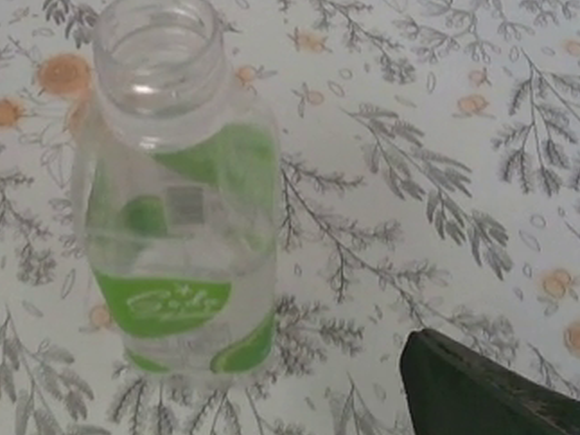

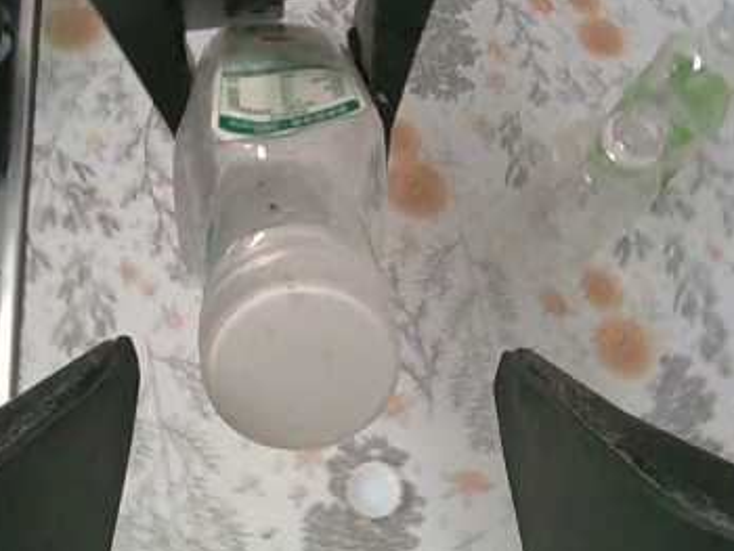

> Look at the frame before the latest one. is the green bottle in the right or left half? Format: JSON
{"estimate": "left"}
